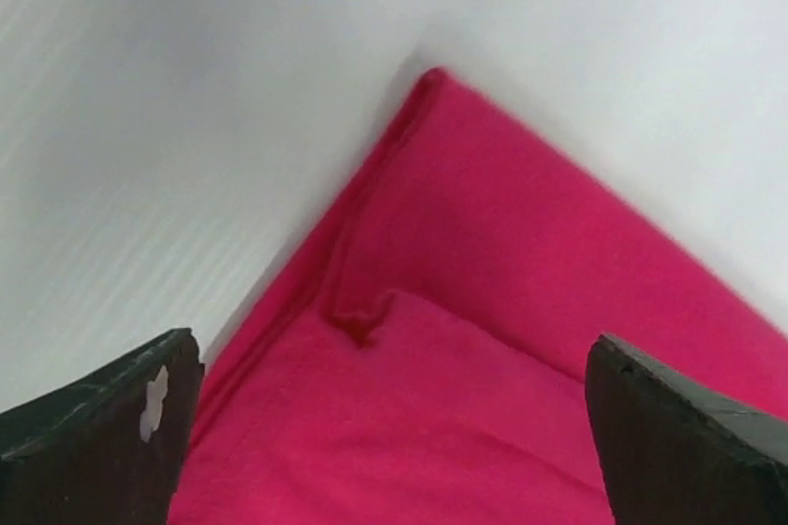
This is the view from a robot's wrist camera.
Query: I need to know whether the shirt at (493, 282) is less than 13cm from the hand's fingertips. (yes/no)
Result: Yes
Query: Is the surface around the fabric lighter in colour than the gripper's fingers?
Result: Yes, it is lighter.
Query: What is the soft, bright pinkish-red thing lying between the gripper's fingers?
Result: It is a folded piece of cloth, possibly a garment.
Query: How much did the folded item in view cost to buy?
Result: I can't tell its price from the photo.
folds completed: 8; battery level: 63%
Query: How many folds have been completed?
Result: 8 folds have been completed.
